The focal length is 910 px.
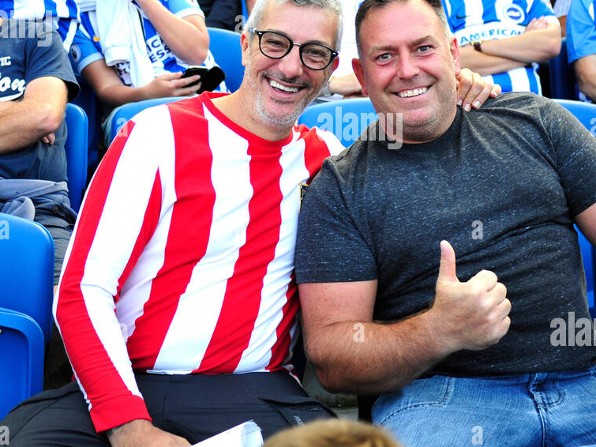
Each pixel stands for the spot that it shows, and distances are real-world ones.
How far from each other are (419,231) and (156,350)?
631 mm

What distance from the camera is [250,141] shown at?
7.03 ft

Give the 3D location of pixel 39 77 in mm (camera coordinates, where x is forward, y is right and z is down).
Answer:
(3048, -854, -486)

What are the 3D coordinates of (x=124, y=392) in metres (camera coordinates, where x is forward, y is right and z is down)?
(1.86, -0.34, 0.33)

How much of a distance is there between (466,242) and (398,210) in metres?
0.17

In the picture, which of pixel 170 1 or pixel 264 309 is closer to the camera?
pixel 264 309

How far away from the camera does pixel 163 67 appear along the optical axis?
12.4 ft

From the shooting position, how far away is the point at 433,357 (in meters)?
1.82

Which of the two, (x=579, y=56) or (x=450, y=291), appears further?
(x=579, y=56)

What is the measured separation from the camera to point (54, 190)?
296 centimetres

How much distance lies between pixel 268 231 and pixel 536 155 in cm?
64

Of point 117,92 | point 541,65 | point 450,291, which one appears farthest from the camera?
point 541,65

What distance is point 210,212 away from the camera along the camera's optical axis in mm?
2085

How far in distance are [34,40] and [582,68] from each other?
8.19ft

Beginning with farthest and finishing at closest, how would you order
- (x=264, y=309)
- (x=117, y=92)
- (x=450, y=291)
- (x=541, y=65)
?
(x=541, y=65)
(x=117, y=92)
(x=264, y=309)
(x=450, y=291)

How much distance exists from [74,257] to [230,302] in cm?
35

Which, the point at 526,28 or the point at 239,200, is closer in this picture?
the point at 239,200

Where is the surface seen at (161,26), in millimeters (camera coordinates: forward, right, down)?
(3626, -543, -785)

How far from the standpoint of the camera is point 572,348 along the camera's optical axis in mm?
1978

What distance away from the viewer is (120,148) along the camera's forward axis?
2.09 meters

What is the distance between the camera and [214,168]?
2.11 m

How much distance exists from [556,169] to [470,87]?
292 mm

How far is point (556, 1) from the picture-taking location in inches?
201
